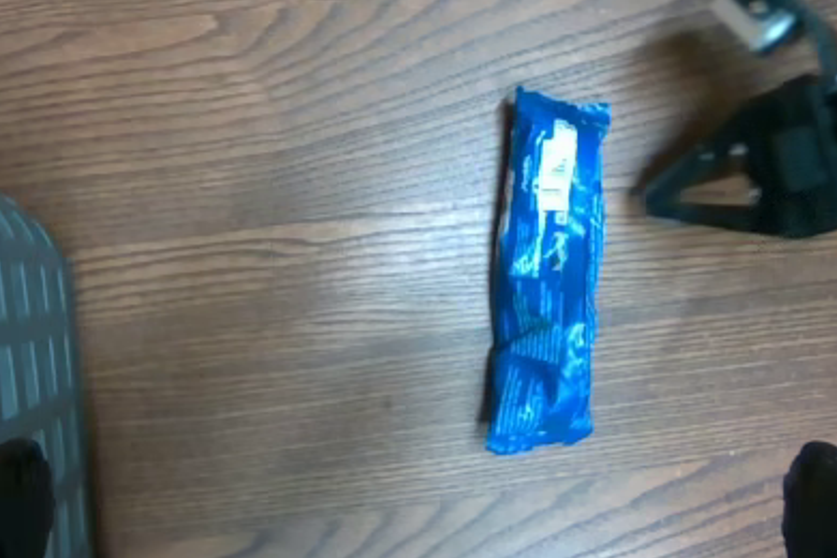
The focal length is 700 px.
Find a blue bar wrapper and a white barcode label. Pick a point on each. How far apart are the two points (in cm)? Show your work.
Blue bar wrapper: pixel (550, 235), depth ≈ 36.9 cm
White barcode label: pixel (561, 147), depth ≈ 37.4 cm
Offset across the image ≈ 4.8 cm
Depth offset = 37.4 - 36.9 = 0.5 cm
Total distance = √(offset across the image² + depth offset²) = √(4.8² + 0.5²) = 4.8 cm
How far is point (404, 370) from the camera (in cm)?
38.7
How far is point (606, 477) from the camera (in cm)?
38.9
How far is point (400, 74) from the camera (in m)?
0.397
